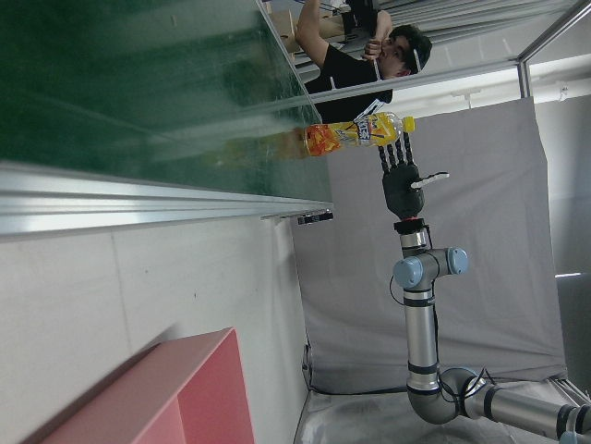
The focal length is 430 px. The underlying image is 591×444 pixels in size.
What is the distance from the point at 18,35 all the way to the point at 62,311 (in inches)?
13.62

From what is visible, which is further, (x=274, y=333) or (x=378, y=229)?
(x=378, y=229)

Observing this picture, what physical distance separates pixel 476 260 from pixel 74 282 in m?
1.435

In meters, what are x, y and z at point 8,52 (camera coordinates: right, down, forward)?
(-0.086, -0.051, 0.127)

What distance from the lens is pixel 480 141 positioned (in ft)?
5.048

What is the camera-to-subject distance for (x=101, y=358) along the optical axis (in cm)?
46.1

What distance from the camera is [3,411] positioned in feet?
1.098

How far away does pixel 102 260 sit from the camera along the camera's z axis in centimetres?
48.7

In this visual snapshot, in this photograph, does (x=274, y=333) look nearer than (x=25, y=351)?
No

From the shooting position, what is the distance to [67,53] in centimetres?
15.4

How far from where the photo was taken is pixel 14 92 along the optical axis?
128 millimetres

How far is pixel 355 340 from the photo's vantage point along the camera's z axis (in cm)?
164.9

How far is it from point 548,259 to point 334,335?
2.696 ft

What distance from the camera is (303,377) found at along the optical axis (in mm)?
1492

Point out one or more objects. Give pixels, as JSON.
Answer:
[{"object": "person", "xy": [355, 66]}]

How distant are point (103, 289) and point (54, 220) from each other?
14.78 inches

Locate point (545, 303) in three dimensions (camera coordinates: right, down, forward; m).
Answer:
(0.895, 0.296, 1.529)
